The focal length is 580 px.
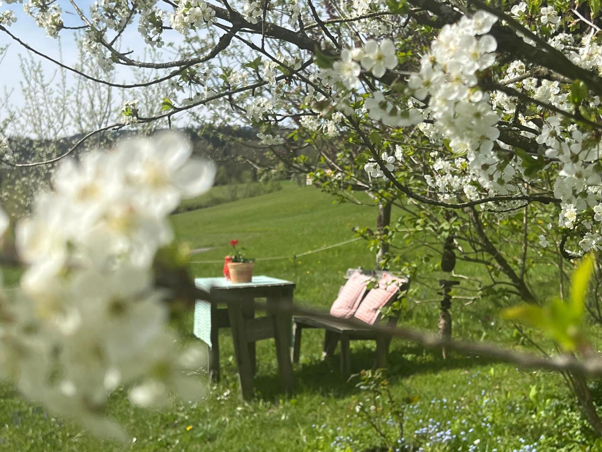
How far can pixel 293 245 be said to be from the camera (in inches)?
567

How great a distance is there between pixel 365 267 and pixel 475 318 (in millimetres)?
3940

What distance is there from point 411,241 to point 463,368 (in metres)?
1.64

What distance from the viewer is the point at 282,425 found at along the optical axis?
3873mm

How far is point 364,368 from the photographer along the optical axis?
4.98 metres

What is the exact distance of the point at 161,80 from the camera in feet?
7.96

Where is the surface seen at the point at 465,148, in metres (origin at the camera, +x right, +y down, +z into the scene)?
(0.37, -0.18, 1.33)

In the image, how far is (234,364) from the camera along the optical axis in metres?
5.24

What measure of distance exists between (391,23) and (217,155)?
16.5 ft

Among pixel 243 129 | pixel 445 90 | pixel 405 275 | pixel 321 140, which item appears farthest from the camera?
pixel 243 129

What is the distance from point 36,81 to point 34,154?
184 cm

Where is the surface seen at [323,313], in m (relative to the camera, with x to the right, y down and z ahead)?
(0.02, 0.06, 0.42)

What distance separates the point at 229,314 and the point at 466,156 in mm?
3152

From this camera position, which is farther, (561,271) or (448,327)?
(448,327)

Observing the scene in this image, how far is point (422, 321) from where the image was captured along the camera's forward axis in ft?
19.2

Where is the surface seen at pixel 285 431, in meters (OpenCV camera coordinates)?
(-0.10, 1.31, 3.74)

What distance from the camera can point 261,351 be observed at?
577cm

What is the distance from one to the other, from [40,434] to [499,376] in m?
3.20

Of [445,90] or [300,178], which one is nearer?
[445,90]

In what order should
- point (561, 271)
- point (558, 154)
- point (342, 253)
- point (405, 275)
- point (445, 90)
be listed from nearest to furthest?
point (445, 90)
point (558, 154)
point (561, 271)
point (405, 275)
point (342, 253)

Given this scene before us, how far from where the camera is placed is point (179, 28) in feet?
8.45

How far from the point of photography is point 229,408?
426cm

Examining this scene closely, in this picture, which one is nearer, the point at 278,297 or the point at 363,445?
the point at 363,445
